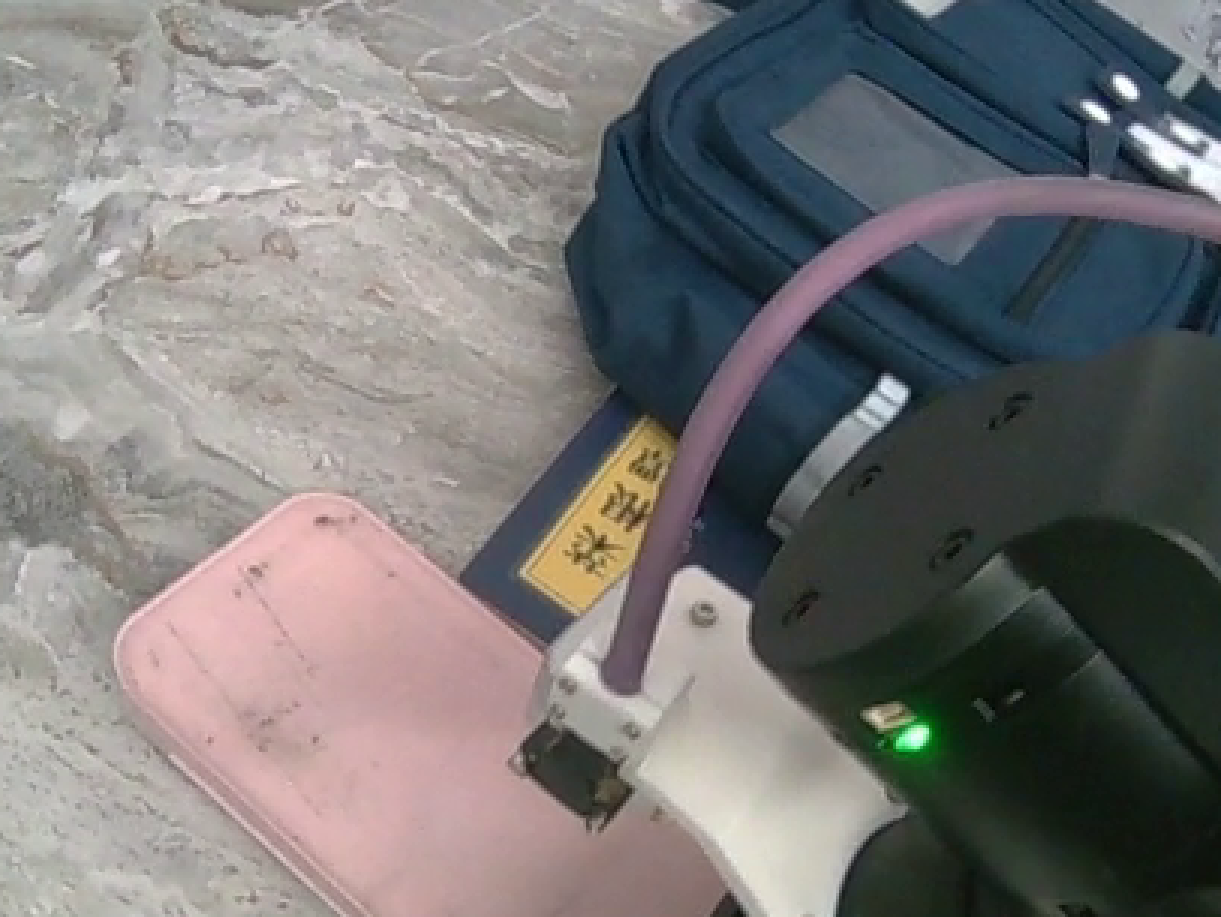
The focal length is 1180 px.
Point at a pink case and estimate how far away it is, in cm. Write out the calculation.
Position in the image: (335, 690)
Edge pixels: (317, 890), (537, 656)
Size in pixels = √((537 - 317)² + (890 - 656)²) = 321 px
Actual size ≈ 9.6 cm
Distance from the camera = focal length × actual size / size in pixels = 1180 × 9.6 / 321 = 35.3 cm
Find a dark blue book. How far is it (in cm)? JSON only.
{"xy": [563, 545], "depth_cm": 38.9}
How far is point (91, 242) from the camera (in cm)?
43.0
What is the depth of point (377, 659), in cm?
36.2
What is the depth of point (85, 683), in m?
0.34
